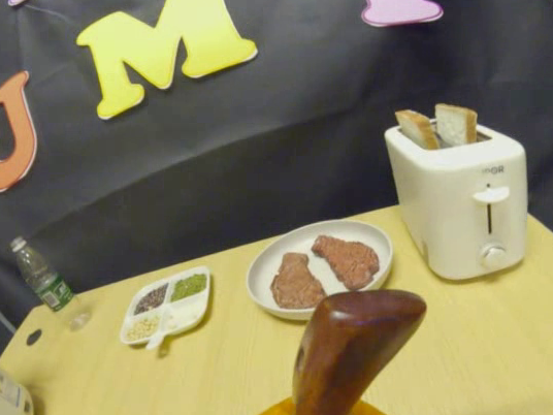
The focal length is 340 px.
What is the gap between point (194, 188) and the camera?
671 millimetres

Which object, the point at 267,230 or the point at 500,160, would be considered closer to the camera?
the point at 500,160

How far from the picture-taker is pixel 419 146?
0.367m

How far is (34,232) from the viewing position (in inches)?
27.24

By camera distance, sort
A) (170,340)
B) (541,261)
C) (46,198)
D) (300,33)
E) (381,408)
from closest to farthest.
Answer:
(381,408) < (541,261) < (170,340) < (300,33) < (46,198)

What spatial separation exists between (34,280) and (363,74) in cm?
75.2

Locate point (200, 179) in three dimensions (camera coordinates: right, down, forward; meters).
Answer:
(-0.154, -0.069, 0.665)

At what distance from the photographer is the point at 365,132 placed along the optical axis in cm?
62.4

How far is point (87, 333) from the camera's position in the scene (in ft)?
1.658

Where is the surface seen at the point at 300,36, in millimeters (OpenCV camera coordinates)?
(34, -387, 572)

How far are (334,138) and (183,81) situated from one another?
33.3cm

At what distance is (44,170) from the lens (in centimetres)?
65.5

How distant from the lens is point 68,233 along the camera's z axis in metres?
0.702

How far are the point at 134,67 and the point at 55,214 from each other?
424 millimetres

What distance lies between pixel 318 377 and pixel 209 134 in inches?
24.36

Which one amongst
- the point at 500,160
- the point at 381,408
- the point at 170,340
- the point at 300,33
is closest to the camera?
the point at 381,408

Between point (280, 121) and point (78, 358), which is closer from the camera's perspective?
point (78, 358)

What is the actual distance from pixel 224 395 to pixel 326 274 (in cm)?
21.9

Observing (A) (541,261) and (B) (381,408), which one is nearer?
(B) (381,408)

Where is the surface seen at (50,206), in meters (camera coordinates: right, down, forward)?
(-0.559, -0.035, 0.681)

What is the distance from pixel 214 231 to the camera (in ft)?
2.295

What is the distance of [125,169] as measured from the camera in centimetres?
66.3

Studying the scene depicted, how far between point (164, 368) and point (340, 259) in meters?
0.285
